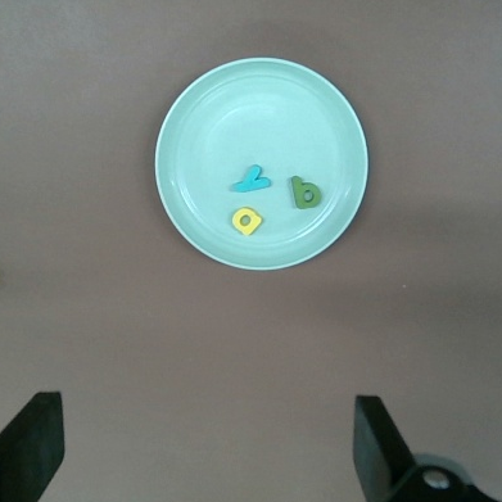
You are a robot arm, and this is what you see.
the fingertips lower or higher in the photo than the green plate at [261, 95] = lower
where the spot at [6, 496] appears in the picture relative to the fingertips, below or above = below
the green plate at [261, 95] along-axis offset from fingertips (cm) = 32
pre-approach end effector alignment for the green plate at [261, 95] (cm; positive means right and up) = [+3, +15]
